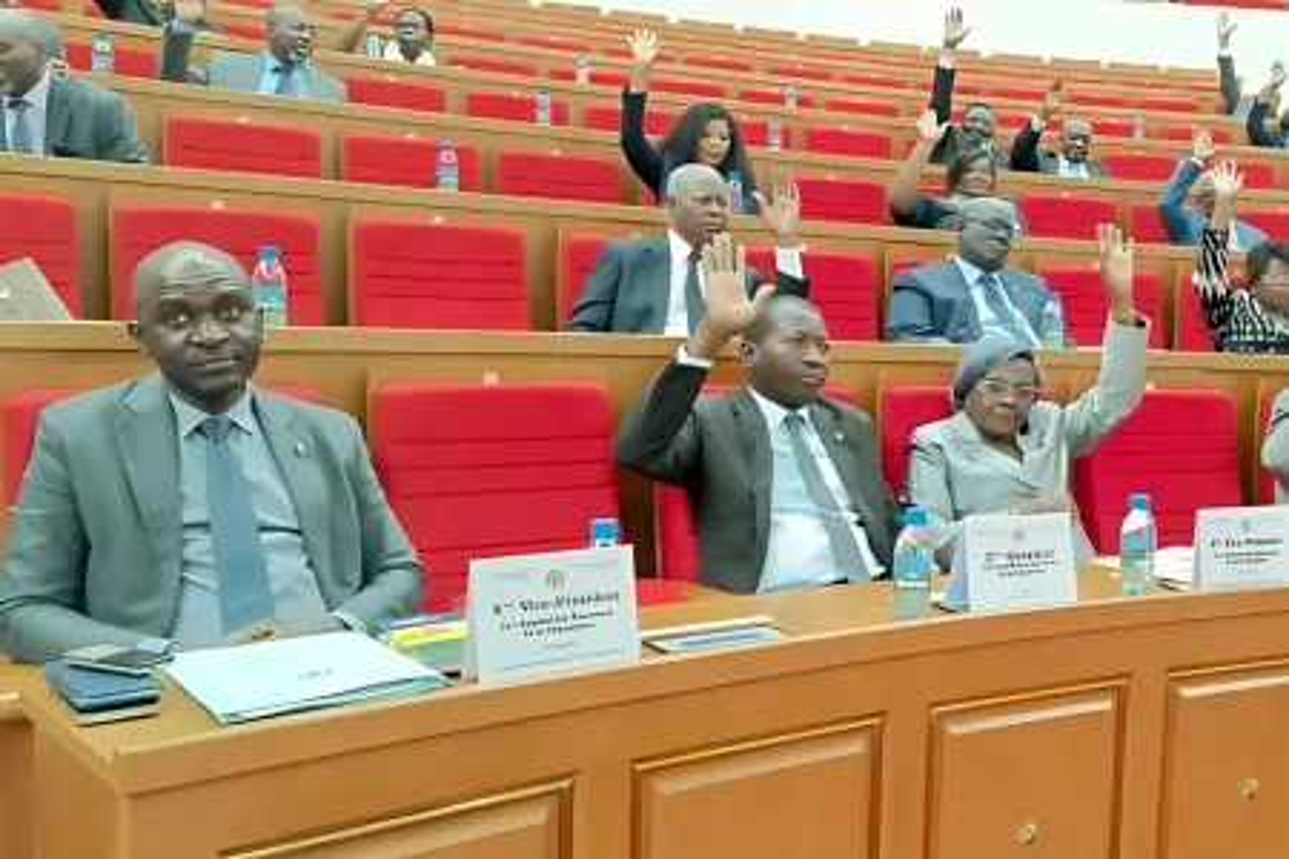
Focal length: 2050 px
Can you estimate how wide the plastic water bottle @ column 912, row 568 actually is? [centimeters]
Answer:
It measures about 6.2 cm.
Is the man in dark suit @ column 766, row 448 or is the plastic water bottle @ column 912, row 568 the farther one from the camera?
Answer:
The man in dark suit is the farther one.
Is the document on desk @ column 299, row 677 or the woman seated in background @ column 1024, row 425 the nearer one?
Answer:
Should be the document on desk.
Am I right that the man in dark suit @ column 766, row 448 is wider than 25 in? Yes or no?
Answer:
No
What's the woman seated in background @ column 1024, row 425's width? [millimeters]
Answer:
My estimate is 475 mm.
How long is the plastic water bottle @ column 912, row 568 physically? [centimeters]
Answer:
18.7 cm end to end.
